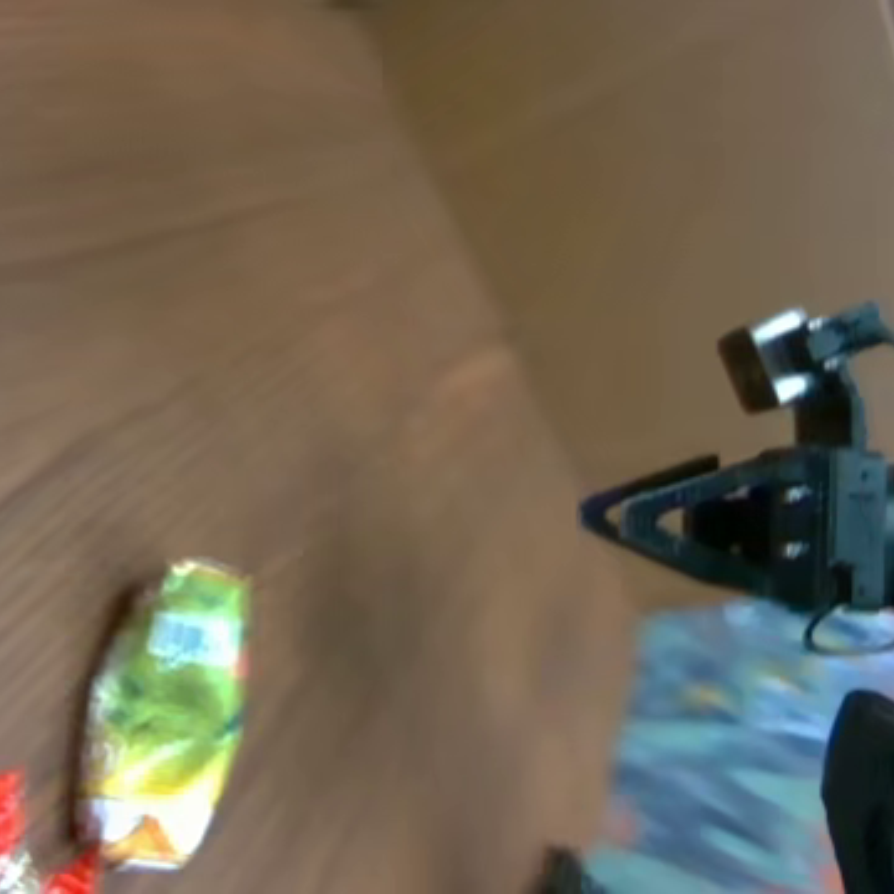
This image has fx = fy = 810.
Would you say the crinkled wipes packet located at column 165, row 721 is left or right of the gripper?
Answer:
I'm going with left.
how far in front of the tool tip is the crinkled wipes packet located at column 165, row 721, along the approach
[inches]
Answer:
Approximately 7.7 inches.
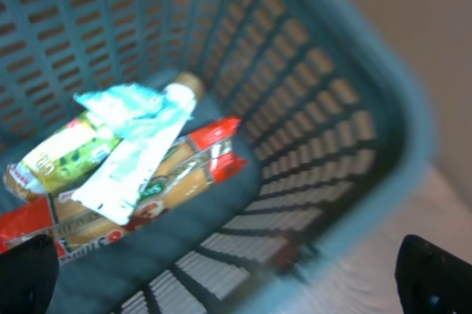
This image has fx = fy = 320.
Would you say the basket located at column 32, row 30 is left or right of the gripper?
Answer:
I'm going with left.
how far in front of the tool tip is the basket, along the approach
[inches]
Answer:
Approximately 8.5 inches.
